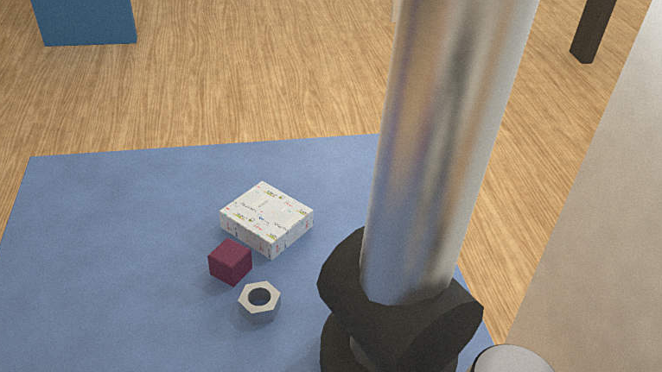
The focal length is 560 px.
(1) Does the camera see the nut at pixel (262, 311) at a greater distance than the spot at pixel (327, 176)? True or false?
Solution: false
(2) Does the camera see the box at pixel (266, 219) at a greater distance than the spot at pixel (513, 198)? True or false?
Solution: false
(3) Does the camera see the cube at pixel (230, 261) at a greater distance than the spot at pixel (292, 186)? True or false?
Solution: false
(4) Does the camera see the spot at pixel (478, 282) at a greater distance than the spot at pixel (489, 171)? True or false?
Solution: false
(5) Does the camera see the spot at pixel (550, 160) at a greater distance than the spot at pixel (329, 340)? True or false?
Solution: true
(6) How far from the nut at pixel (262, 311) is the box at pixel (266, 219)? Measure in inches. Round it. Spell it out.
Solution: five inches
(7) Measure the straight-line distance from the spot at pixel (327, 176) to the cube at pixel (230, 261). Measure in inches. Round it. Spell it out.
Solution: nine inches
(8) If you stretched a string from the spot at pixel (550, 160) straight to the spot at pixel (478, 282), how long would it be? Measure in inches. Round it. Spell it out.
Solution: thirty-one inches
